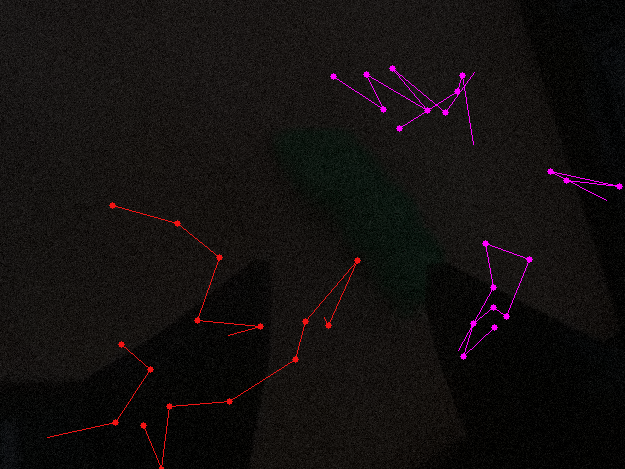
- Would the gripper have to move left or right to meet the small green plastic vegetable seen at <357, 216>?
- right
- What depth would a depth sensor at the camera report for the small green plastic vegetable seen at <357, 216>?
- 0.170m
